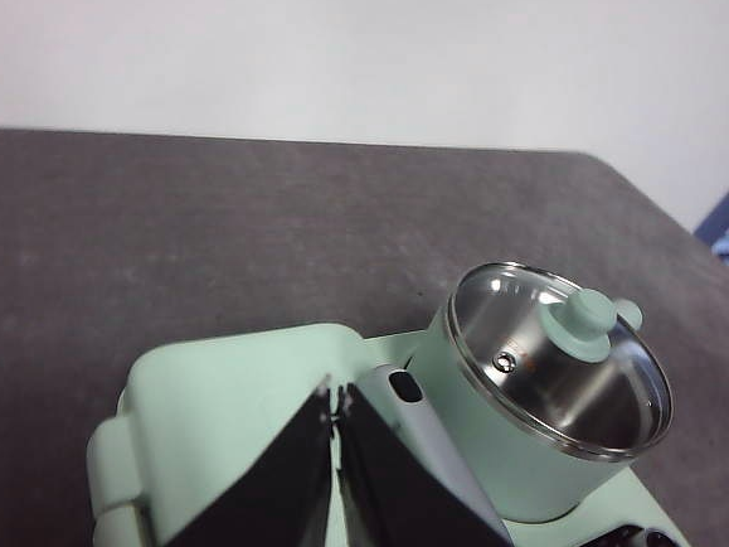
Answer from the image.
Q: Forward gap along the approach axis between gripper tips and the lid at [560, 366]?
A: 0.25 m
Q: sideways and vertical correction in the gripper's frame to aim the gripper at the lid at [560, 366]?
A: 0.17 m to the right, 0.14 m down
